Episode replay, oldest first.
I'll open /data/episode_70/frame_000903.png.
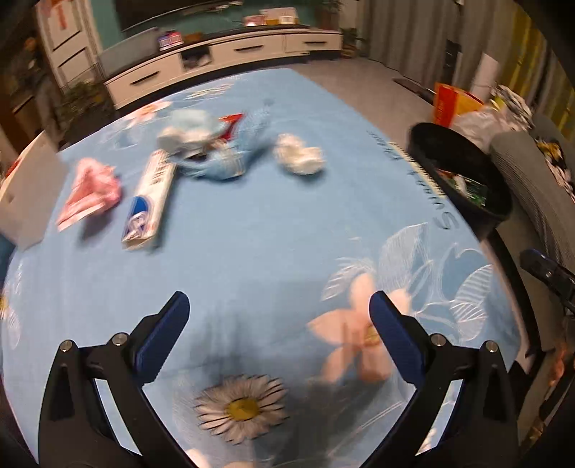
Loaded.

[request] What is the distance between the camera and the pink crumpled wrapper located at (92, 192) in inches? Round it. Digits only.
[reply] 8
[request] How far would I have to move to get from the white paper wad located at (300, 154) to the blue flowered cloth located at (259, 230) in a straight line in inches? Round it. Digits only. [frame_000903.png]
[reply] 4
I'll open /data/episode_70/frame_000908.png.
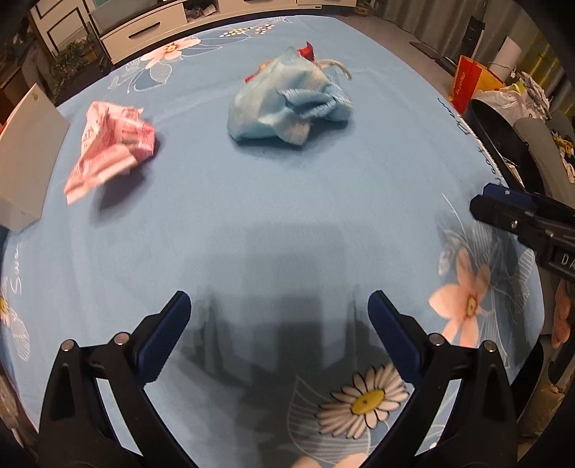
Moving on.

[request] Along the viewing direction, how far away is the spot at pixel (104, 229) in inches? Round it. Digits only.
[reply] 6
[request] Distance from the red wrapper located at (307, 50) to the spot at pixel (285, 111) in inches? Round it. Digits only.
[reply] 4
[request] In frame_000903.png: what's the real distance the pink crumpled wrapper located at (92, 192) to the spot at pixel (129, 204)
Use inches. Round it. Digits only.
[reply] 2
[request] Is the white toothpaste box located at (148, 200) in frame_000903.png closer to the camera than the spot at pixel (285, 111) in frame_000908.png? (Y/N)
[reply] N
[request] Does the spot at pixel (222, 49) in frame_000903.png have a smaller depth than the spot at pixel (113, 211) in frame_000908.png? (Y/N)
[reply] N
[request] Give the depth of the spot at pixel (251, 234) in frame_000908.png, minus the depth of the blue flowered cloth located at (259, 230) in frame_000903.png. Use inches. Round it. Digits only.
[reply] -2
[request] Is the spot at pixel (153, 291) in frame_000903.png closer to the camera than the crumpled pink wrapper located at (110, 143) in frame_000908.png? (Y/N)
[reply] N
